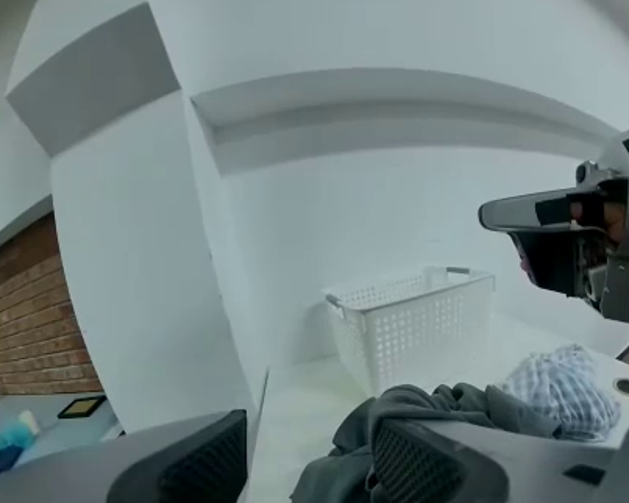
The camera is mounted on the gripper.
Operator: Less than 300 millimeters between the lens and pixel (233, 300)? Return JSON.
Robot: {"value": false}
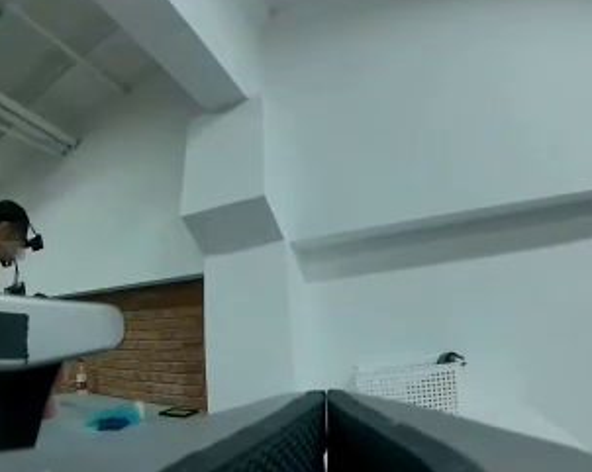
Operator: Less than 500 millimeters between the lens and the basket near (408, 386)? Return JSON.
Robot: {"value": false}
